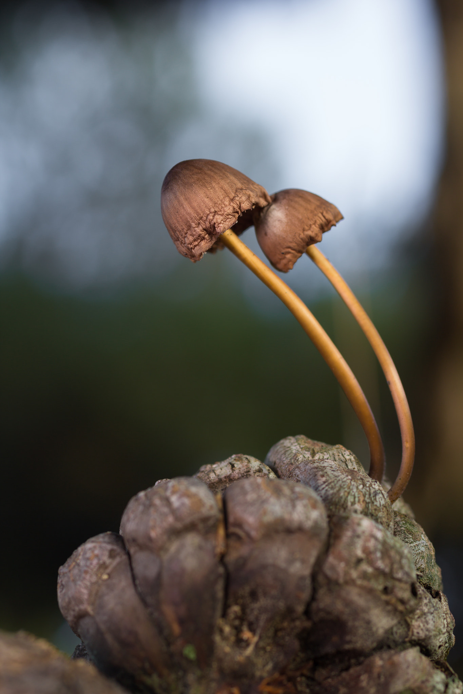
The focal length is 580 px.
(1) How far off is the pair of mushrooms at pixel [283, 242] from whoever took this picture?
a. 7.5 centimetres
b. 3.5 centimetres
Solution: a
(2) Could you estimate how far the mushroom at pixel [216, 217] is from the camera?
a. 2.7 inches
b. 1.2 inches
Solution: a
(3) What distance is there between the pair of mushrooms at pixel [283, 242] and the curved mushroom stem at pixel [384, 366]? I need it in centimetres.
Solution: 2.1 centimetres.
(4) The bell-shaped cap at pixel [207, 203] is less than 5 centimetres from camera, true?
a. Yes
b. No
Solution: b
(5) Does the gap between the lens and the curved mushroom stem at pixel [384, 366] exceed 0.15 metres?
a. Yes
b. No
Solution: b
